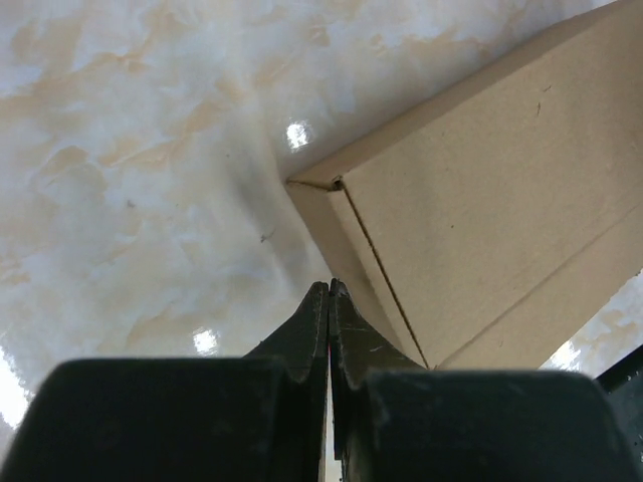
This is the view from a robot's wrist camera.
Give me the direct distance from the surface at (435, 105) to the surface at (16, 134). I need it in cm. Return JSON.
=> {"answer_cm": 15.5}
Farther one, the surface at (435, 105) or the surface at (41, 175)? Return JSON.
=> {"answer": "surface at (435, 105)"}
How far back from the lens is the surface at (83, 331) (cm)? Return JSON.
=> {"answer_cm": 14.9}
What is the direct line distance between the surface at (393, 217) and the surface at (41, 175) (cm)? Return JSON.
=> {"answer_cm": 12.3}
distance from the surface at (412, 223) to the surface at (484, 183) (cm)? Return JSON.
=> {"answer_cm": 3.6}
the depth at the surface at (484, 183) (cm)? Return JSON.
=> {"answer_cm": 15.0}
